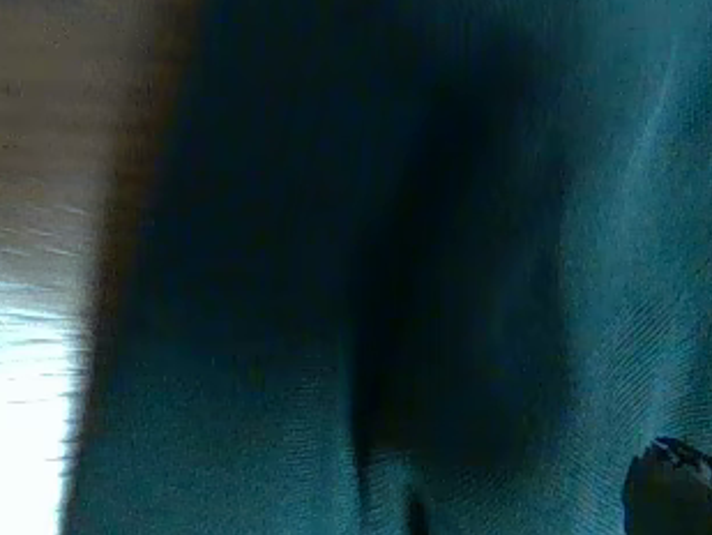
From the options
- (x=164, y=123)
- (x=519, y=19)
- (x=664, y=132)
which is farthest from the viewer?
(x=664, y=132)

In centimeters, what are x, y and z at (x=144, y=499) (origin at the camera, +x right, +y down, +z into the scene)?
(-3.6, 4.0, 12.7)

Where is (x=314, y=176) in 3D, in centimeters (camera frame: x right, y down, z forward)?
(-0.8, -1.6, 13.1)

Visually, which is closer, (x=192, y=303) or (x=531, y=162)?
(x=192, y=303)

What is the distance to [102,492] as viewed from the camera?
124 mm

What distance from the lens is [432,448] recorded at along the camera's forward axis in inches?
5.81

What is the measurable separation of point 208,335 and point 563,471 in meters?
0.074

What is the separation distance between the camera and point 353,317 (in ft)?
0.461

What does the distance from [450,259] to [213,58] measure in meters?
0.058

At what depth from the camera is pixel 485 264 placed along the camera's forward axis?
146 millimetres

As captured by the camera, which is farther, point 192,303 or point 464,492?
point 464,492

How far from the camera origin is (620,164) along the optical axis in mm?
158

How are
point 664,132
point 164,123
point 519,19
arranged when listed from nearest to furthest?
point 164,123 < point 519,19 < point 664,132

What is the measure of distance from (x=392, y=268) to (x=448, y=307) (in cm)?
1.3

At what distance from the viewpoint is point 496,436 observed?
0.149 m

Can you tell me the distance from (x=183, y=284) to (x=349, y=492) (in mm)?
54

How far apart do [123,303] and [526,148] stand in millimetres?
80

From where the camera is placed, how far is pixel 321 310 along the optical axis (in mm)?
137

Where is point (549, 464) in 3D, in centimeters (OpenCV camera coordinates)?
(3.6, 3.7, 15.1)

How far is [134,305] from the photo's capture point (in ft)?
0.395

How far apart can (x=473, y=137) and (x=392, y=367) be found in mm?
46

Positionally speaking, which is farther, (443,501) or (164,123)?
(443,501)

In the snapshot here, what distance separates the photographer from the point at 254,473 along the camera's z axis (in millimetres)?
136
